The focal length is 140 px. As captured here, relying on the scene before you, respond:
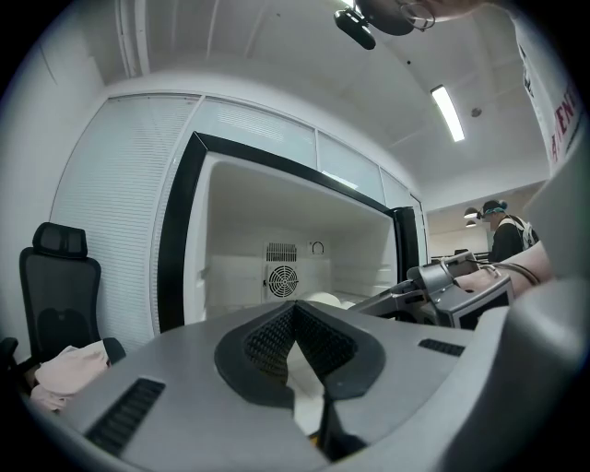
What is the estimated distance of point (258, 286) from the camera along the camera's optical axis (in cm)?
30.5

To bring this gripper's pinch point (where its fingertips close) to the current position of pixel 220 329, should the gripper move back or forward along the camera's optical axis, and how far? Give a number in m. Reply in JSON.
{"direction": "back", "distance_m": 0.048}

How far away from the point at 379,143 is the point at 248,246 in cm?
273.1

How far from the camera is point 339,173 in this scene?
1.23 metres

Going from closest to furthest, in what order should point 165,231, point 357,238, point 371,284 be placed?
1. point 165,231
2. point 371,284
3. point 357,238

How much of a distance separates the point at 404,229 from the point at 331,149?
1301 millimetres

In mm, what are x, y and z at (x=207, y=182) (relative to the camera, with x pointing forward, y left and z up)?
(104, 74, 45)

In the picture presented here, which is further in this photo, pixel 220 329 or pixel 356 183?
pixel 356 183

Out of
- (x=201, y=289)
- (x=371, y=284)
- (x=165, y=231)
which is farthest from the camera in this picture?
(x=371, y=284)

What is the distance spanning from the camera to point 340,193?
7.50 inches

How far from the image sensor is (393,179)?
1.86m

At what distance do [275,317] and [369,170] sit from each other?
6.350 feet

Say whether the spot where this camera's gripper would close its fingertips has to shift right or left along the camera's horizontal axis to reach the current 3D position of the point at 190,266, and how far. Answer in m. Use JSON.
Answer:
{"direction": "left", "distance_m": 0.085}

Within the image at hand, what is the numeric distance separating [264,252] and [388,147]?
302.7 cm

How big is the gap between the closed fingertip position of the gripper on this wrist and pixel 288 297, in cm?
24.6

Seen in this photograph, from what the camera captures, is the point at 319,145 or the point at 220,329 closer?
the point at 220,329

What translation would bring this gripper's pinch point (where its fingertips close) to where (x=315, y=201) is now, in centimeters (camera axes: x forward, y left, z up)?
(8.8, -2.4, 10.1)

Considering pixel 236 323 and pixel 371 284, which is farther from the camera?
pixel 371 284

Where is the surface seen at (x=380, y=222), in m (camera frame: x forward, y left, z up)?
(0.288, -0.198, 0.026)

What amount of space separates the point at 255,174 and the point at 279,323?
13.3 centimetres

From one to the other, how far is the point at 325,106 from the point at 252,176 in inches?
81.45

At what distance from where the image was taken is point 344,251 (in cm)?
38.8

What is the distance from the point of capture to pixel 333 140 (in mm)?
1299

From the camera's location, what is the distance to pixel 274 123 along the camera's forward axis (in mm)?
1008

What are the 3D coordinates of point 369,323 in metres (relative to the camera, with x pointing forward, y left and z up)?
(0.066, -0.044, -0.052)

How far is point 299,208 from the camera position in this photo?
224 mm

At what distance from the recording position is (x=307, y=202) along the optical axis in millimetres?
201
